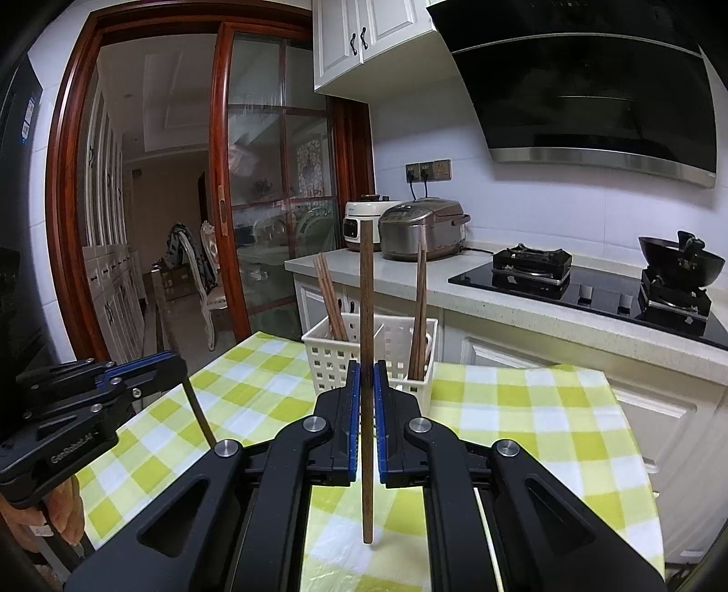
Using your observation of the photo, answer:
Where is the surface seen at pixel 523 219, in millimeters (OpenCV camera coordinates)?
(620, -321, 949)

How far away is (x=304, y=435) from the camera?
73mm

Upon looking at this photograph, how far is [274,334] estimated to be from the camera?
1.420 metres

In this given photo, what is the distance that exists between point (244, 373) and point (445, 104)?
130.0 cm

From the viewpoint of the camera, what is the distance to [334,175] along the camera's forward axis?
1456 millimetres

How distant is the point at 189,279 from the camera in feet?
15.724

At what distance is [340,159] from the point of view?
1.413 metres

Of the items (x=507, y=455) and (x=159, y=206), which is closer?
(x=507, y=455)

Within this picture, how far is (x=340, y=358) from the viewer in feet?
1.044

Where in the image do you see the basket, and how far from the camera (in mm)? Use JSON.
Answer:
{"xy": [328, 359], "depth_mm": 325}

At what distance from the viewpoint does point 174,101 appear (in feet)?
7.842

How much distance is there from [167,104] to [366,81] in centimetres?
336.9

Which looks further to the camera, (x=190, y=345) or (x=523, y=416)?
(x=190, y=345)

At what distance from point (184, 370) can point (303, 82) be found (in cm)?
161.7

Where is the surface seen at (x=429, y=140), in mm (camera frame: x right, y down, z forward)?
(298, -756, 1144)

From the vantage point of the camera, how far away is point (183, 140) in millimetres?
3350

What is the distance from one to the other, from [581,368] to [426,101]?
1276mm

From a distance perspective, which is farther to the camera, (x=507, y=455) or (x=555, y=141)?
(x=555, y=141)
